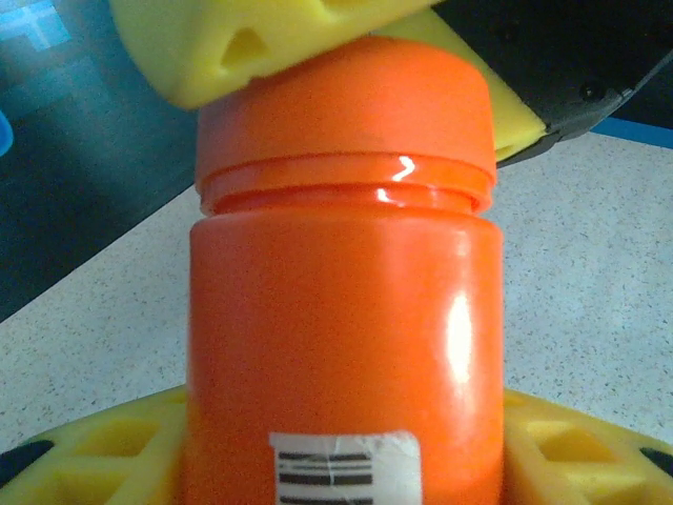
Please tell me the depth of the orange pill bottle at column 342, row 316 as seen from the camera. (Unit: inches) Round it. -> 2
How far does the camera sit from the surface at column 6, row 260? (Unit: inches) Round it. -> 16
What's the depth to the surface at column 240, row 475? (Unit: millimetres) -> 53
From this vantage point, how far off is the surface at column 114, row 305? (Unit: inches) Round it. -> 17
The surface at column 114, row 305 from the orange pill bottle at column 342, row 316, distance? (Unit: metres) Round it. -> 0.44
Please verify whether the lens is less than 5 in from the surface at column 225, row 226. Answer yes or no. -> yes
